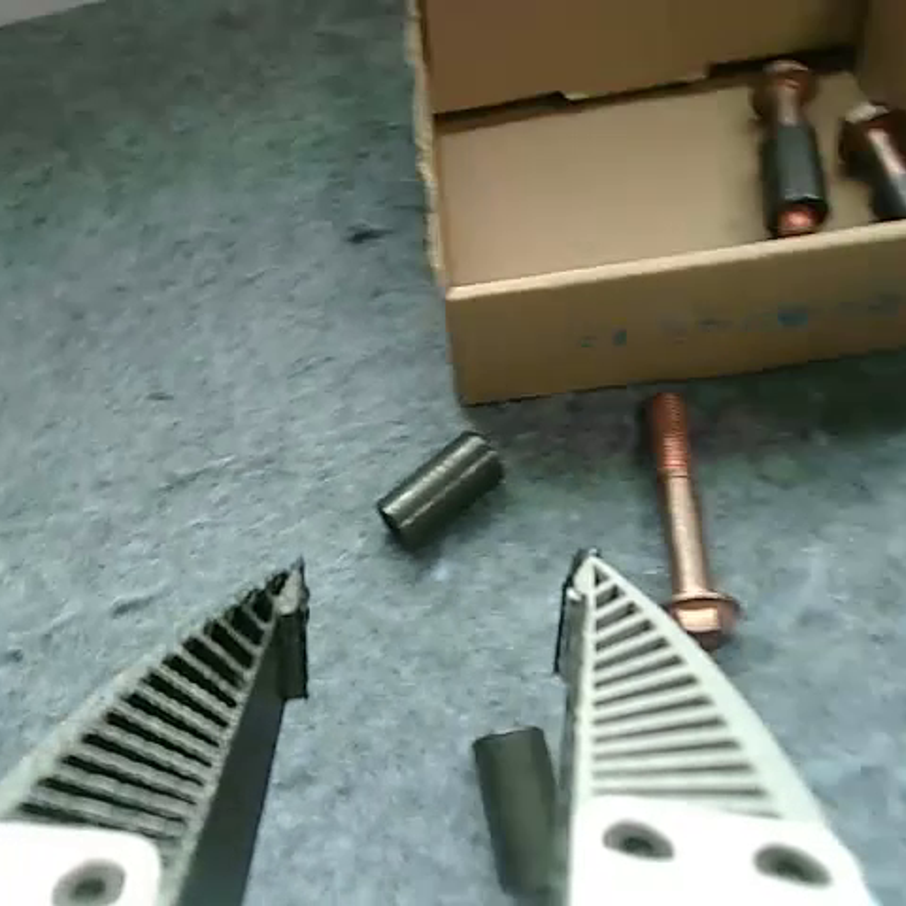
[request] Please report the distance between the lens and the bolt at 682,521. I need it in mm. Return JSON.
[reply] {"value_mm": 222}
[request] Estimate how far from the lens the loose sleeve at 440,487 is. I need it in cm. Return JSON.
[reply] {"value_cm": 23.4}
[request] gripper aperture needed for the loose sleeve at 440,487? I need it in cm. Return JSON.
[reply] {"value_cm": 1.7}
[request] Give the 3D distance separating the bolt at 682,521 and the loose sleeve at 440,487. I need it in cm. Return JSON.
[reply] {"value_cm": 6.3}
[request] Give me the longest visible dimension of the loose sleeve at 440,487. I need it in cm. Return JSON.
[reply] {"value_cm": 3.7}
